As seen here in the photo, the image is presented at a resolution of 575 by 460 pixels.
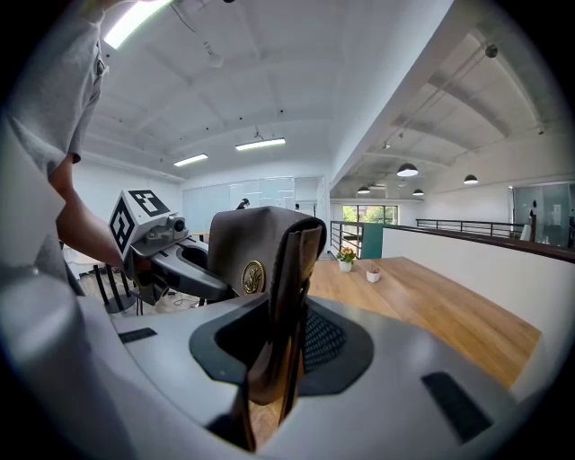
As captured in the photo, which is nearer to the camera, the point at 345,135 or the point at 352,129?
the point at 352,129

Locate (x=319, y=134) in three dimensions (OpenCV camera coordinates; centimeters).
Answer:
(90.2, -277.0, 351.0)

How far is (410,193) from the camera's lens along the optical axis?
480.2 cm

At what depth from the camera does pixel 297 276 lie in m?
0.09

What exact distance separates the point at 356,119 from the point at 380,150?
2.97 metres

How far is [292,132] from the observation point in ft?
11.36

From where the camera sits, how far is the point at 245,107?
2500mm

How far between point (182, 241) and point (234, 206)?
14.485ft

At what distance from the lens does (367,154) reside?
3.96m

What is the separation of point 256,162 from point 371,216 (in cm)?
492.2

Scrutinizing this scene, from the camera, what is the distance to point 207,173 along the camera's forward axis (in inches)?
166.74

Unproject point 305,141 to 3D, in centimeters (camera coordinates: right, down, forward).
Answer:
(49.3, -264.6, 374.1)

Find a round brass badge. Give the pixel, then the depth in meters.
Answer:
(255,277), 0.121 meters

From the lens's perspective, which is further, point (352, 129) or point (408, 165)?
point (408, 165)

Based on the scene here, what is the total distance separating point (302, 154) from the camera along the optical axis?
3816 millimetres

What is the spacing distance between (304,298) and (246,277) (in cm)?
6.4

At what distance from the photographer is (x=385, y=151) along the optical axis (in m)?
3.62

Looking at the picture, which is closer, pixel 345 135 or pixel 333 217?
pixel 345 135
